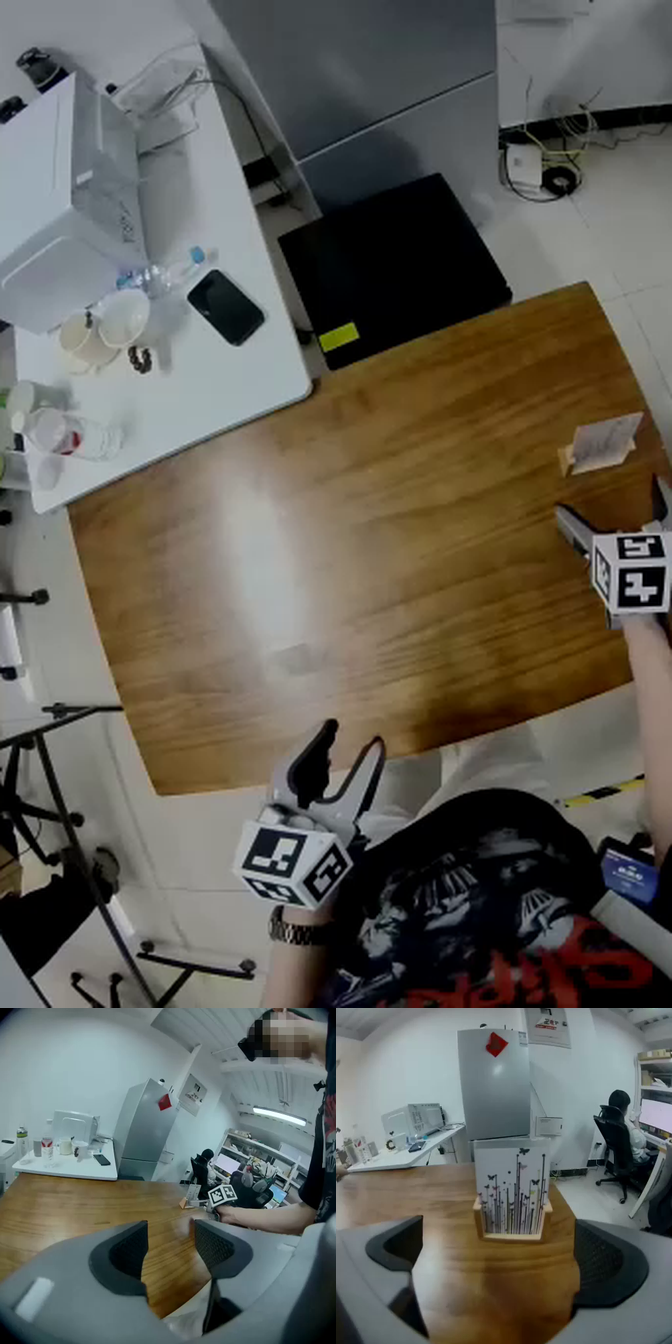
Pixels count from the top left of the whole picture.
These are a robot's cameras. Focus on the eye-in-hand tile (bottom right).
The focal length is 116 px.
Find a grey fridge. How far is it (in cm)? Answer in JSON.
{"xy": [494, 1093], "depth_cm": 79.0}
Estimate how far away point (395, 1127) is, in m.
0.681
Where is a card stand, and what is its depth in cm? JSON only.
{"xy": [512, 1202], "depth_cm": 15.2}
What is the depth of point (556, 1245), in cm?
14.4
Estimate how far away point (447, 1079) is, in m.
1.188
